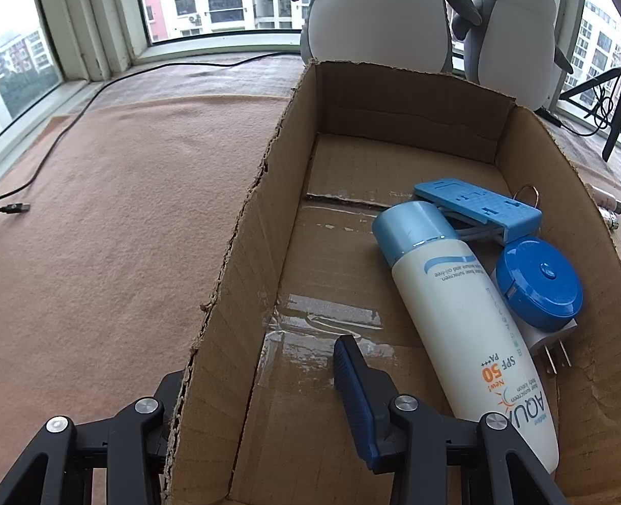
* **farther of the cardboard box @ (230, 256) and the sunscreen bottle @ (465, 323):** sunscreen bottle
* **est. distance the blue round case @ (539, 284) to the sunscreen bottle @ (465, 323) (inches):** 1.7
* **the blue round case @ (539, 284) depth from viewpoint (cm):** 10.9
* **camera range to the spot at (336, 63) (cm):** 19.2
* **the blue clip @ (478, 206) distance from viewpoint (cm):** 14.5
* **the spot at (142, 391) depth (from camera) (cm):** 11.7
